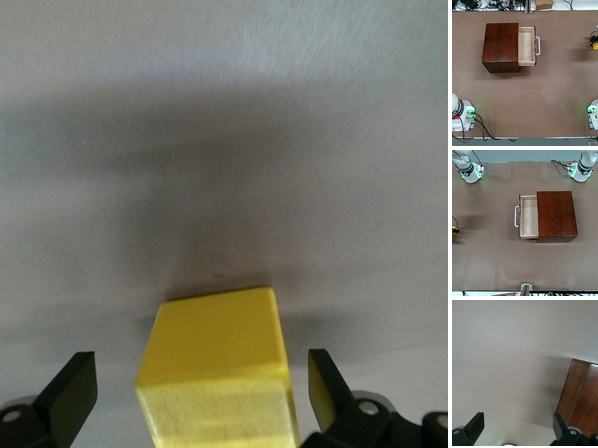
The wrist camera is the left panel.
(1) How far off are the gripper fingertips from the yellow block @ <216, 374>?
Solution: Around 5.2 centimetres, I'd say.
